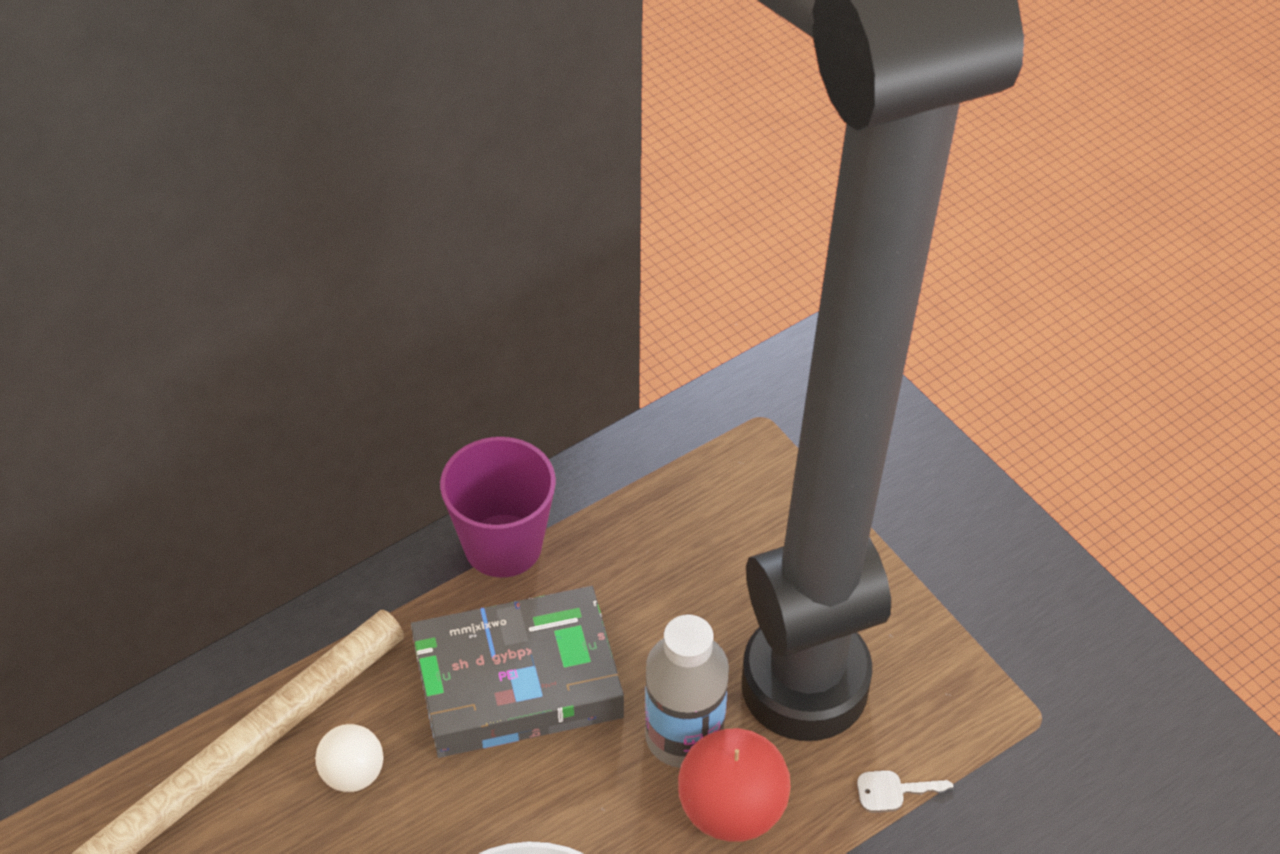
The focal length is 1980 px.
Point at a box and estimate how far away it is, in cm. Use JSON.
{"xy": [517, 671], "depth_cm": 130.7}
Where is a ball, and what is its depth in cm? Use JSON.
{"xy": [349, 758], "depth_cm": 125.4}
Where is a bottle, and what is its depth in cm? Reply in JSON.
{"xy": [684, 689], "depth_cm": 122.8}
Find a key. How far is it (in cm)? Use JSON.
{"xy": [891, 790], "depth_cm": 128.2}
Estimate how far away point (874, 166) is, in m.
0.905
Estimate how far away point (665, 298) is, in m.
2.679
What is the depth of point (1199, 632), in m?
2.347
